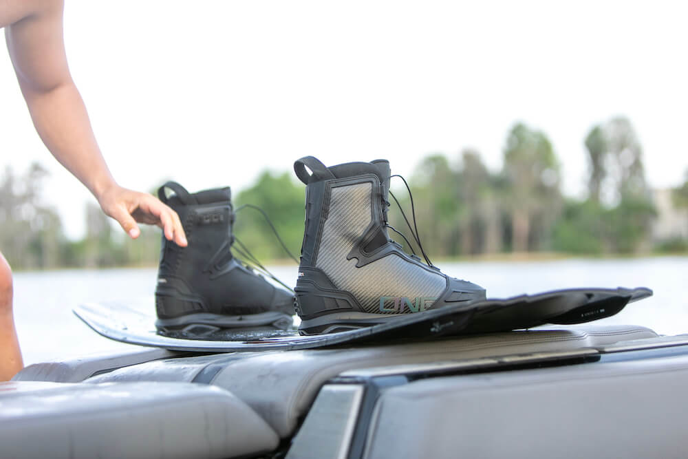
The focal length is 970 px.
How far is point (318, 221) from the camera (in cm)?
152.6
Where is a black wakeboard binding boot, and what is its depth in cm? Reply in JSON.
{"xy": [361, 254], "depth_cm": 152.7}
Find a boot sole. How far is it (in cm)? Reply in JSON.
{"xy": [224, 322], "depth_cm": 195.8}
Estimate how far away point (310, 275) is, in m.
1.56
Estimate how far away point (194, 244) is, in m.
1.97
